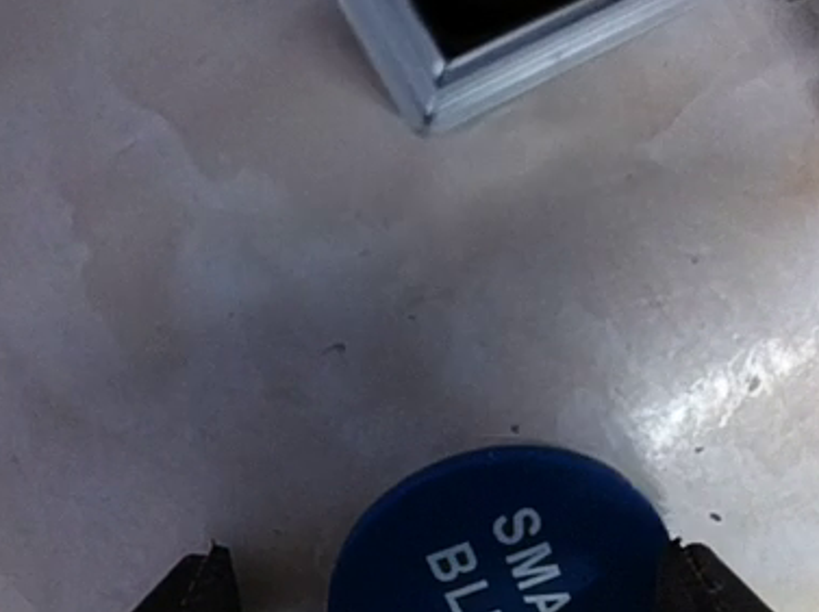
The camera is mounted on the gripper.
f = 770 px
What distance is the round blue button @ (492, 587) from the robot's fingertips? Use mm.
6
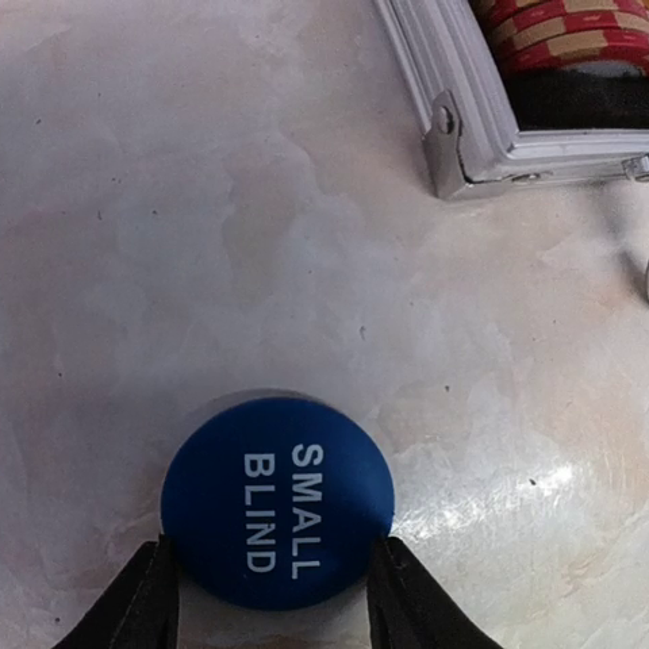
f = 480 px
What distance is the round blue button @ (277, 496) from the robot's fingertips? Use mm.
17
